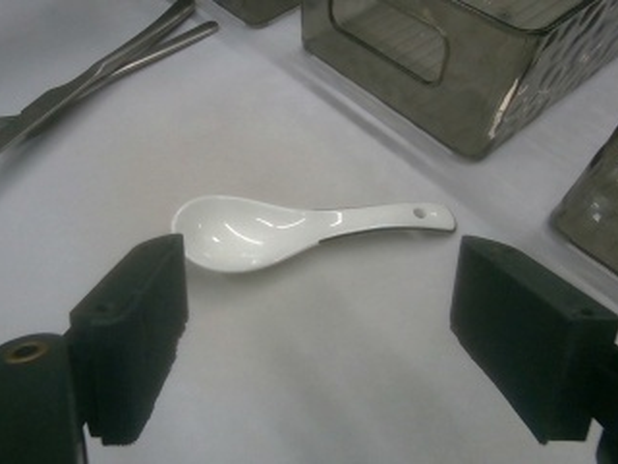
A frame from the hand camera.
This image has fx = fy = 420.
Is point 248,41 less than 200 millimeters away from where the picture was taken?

no

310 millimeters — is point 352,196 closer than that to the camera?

yes

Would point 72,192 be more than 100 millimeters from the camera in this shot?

yes

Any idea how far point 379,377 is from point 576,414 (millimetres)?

104

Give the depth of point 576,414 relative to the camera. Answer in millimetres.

74

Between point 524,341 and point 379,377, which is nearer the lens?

point 524,341

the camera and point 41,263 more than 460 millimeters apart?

no

